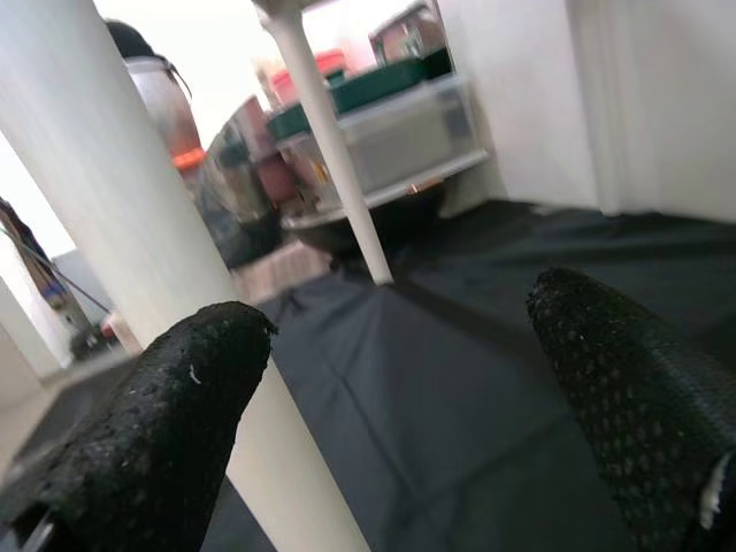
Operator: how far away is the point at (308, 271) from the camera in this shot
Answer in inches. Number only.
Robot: 43.6
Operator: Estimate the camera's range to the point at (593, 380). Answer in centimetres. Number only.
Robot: 7.6
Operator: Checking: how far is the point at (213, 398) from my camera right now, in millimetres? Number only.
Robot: 74
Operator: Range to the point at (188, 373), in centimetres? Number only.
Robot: 7.1
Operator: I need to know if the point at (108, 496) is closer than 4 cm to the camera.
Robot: No.
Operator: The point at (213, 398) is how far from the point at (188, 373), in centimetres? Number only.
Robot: 0.6
